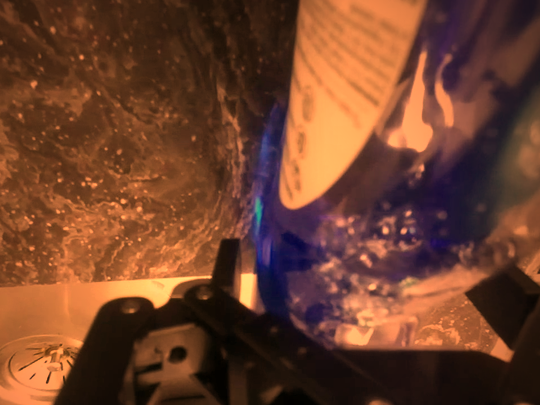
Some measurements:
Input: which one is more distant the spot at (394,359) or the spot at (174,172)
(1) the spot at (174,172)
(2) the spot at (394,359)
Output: 1
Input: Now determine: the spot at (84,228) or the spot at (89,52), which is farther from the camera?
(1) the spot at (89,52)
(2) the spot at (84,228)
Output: 2
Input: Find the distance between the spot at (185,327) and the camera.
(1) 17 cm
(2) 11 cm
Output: 2
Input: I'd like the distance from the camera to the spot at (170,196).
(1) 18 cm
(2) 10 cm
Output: 1
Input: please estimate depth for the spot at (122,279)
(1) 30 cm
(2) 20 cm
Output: 2
